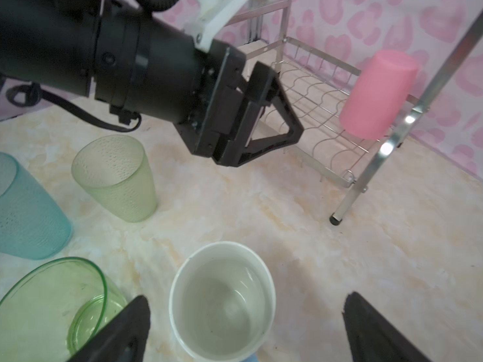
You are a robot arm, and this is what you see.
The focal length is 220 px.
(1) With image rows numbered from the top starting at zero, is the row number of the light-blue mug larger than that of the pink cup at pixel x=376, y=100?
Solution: Yes
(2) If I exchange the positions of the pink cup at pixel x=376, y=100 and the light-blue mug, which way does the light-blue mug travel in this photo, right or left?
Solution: Right
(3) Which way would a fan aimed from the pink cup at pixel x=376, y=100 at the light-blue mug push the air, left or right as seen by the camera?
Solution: Left
